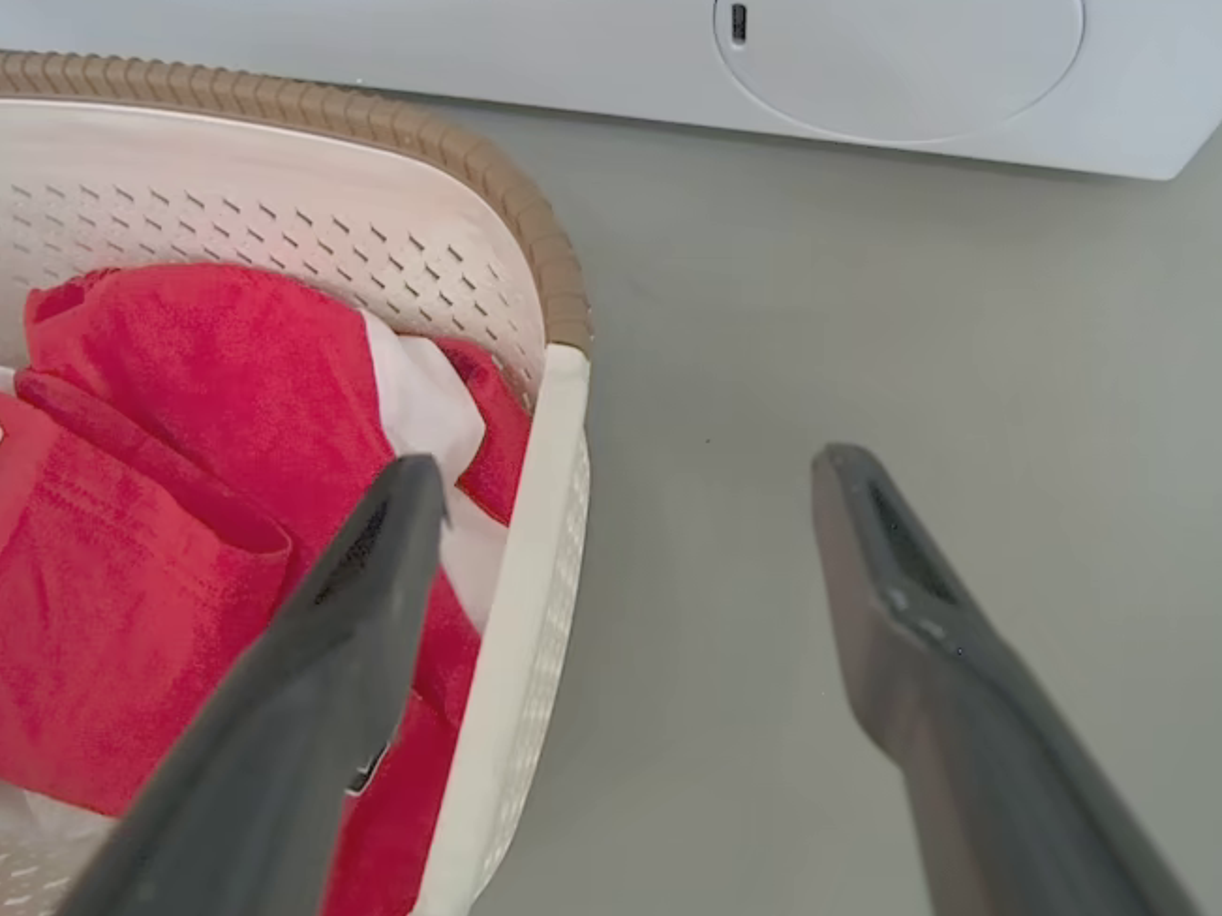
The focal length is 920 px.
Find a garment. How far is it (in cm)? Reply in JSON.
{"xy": [132, 481], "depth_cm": 26.7}
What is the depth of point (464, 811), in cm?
16.4
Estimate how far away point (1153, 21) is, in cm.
25.8
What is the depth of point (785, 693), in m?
0.311
